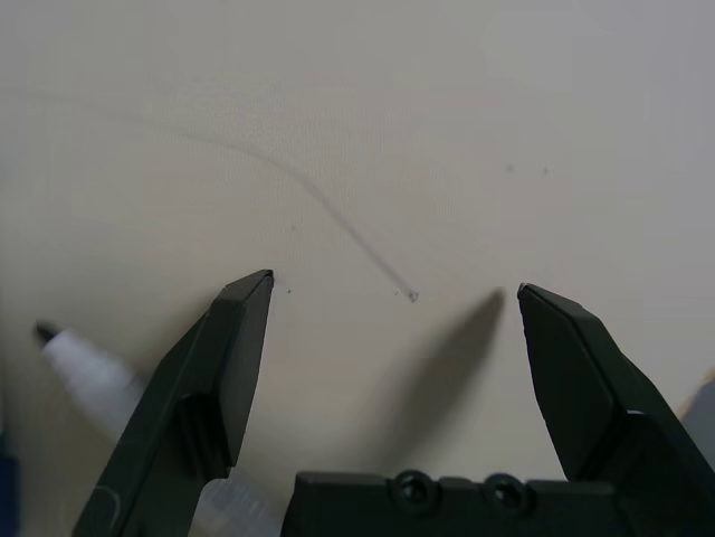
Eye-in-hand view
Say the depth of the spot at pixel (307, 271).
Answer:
13cm
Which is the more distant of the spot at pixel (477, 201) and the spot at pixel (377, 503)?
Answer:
the spot at pixel (477, 201)
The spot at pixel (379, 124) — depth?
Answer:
12cm
